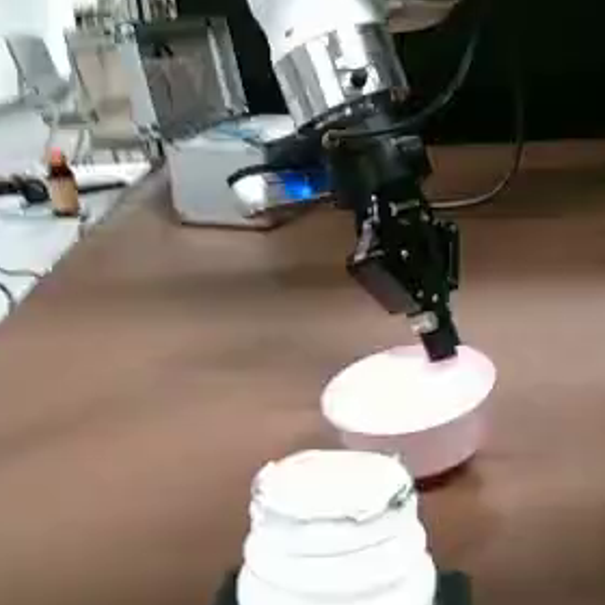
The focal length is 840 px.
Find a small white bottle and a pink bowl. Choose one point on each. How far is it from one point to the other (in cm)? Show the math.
Small white bottle: at (338, 575), depth ≈ 12.3 cm
Pink bowl: at (405, 405), depth ≈ 58.5 cm
Offset across the image ≈ 2.0 cm
Depth offset = 58.5 - 12.3 = 46.2 cm
Distance = √(offset across the image² + depth offset²) = √(2.0² + 46.2²) = 46.2 cm
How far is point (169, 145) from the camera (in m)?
1.192
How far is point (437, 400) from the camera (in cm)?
58.0
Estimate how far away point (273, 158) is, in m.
0.636
